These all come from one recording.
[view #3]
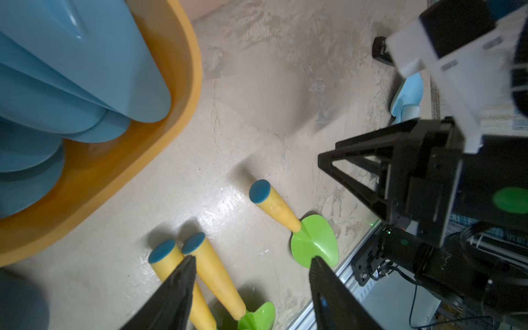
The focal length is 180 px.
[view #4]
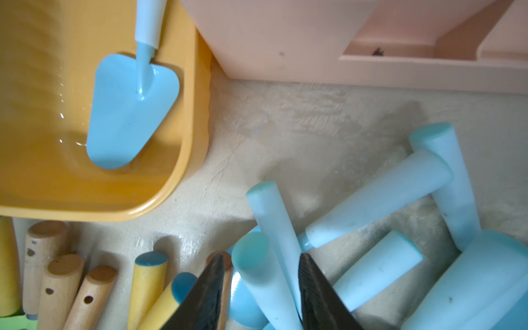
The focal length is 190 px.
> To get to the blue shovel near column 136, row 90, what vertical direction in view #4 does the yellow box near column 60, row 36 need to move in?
down
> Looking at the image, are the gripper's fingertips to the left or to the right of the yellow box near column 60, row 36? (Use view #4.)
right
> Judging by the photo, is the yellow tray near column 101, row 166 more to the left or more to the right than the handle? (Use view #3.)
left
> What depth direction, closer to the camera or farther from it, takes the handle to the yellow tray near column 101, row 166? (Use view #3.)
closer
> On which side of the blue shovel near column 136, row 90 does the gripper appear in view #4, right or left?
right
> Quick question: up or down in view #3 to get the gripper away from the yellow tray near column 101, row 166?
down
